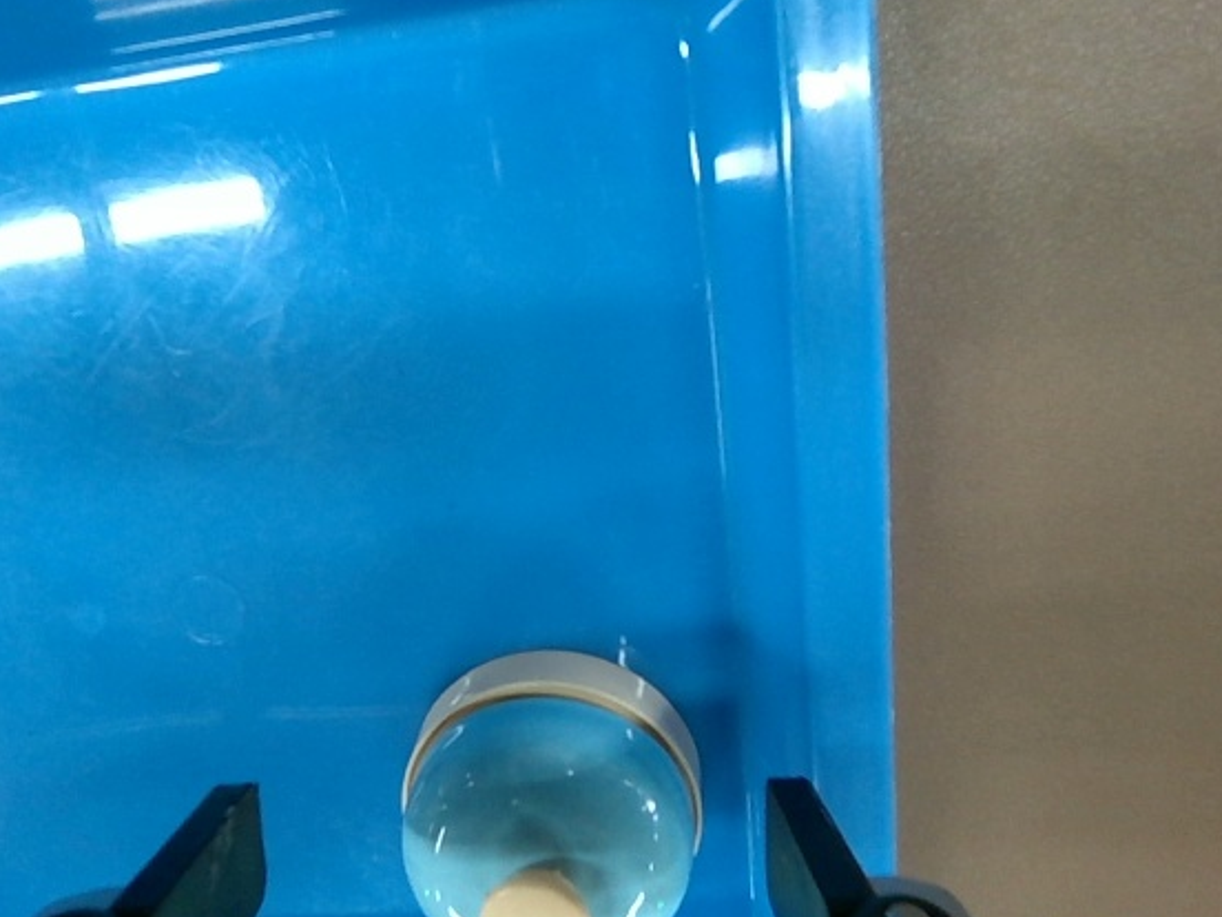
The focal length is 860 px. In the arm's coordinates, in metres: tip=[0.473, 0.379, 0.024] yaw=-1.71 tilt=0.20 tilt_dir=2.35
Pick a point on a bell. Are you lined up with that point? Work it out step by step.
Bell: pixel (554, 802)
Going straight down, the gripper lands at: (513, 796)
Error right in the picture ≈ 0.009 m
Error up in the picture ≈ 0.003 m
Picture right, in the arm's axes = (cos(yaw), sin(yaw)) = (cos(-1.71), sin(-1.71)) = (-0.139, -0.990)
Picture up, in the arm's axes = (-sin(yaw), cos(yaw)) = (0.990, -0.139)
Move = error right * picture right + error up * picture up = 0.009 * (-0.139, -0.990) + 0.003 * (0.990, -0.139) = (0.002, -0.009) m
Goal = tip + move = (0.473, 0.379) + (0.002, -0.009) = (0.475, 0.370) m
Distance to move = sqrt(0.002^2 + (-0.009)^2) = 0.009 m
Lined up (within 0.02 m)? 0.009 < 0.02, so yes
